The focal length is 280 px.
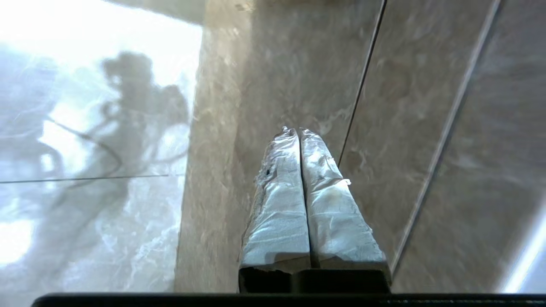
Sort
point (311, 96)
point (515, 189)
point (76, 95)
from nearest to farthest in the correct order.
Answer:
point (515, 189) → point (311, 96) → point (76, 95)

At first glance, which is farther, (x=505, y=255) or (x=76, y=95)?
(x=76, y=95)

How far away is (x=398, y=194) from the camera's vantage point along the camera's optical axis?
0.728 ft

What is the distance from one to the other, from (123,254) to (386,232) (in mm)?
669

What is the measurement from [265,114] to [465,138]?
25.0cm

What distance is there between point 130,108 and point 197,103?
0.13 metres

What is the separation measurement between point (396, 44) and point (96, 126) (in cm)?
55.4

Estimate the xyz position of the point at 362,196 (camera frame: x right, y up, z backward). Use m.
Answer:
(0.081, -0.037, -0.251)

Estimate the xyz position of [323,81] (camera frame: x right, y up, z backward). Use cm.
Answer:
(5.2, 7.7, -28.9)

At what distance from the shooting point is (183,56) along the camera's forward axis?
571mm

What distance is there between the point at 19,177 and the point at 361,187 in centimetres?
60.9

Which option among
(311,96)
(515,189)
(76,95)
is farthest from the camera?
(76,95)

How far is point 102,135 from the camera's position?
21.89 inches

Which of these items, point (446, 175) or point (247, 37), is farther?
point (247, 37)

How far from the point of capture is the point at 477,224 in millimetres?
176

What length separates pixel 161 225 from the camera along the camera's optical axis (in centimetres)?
70.5

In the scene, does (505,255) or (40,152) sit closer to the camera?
(505,255)

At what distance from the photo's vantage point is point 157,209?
0.68 metres

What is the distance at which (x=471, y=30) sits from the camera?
177 mm

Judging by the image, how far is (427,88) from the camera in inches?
7.90

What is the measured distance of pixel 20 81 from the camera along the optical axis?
46.0 cm

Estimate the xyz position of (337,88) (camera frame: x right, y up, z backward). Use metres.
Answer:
(0.063, 0.067, -0.275)

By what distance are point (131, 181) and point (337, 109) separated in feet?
1.74
